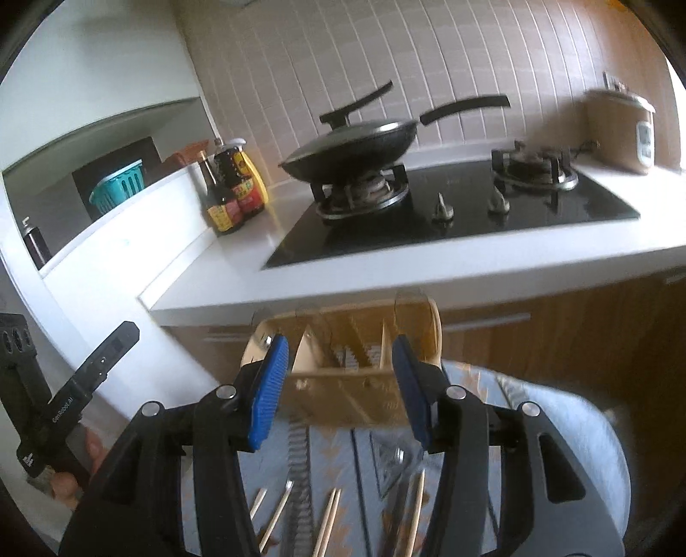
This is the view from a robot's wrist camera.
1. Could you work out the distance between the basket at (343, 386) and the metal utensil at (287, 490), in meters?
0.180 m
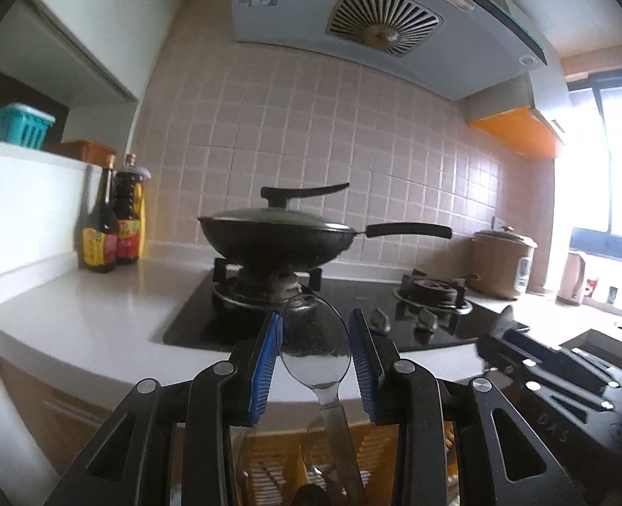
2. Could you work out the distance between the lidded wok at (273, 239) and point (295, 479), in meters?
0.319 m
